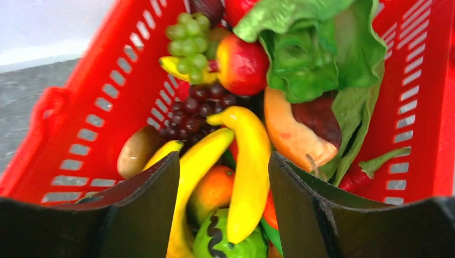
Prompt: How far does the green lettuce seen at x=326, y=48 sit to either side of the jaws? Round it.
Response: Approximately 0.10 m to the right.

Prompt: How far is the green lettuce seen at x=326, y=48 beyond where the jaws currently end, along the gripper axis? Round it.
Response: About 0.12 m.

